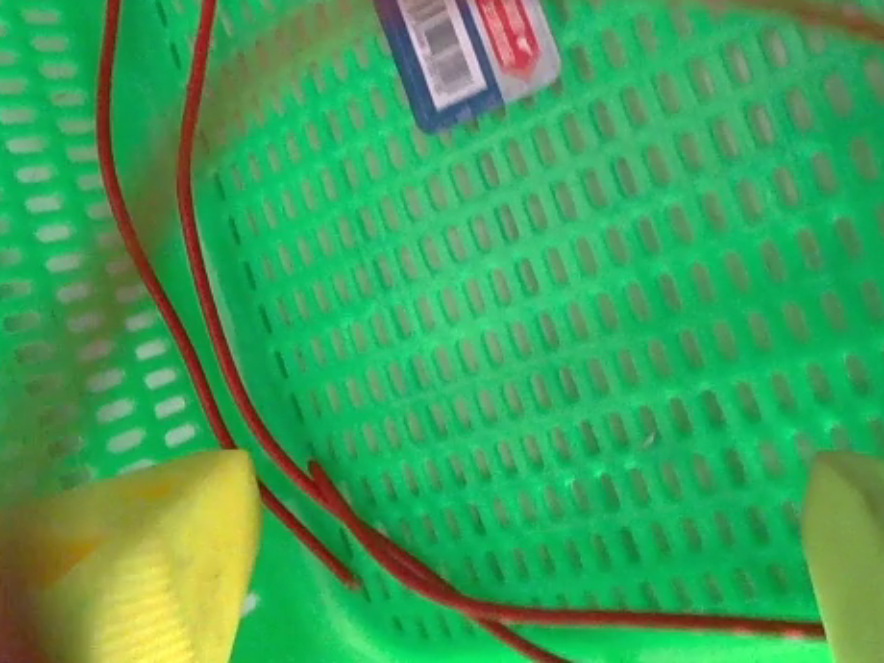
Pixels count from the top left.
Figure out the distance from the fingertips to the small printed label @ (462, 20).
9.6 cm

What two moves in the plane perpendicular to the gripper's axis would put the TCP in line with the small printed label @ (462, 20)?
left by 1.4 cm / up by 4.0 cm

